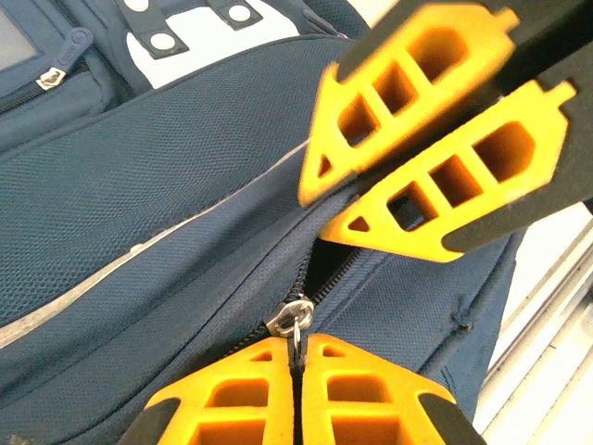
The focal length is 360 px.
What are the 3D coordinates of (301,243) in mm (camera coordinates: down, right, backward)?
(5, 2, -85)

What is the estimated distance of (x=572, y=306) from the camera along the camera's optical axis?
325 millimetres

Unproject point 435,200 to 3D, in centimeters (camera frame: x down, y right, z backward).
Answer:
(-0.4, 2.8, -7.2)

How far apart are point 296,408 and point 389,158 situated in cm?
5.4

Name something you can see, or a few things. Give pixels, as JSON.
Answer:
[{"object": "backpack", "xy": [140, 185]}]

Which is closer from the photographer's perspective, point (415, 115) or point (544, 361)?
point (415, 115)

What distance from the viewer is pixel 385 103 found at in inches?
3.29

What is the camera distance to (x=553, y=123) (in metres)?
0.06

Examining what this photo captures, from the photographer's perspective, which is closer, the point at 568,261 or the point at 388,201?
the point at 388,201

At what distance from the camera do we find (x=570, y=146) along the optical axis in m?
0.06

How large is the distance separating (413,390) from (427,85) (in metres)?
0.06

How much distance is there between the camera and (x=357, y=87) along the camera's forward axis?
7.7 centimetres

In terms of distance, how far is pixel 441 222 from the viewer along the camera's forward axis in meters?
0.07

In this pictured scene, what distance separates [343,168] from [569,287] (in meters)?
0.36

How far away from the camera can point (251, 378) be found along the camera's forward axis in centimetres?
7.1

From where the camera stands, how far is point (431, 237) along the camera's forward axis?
0.244 feet
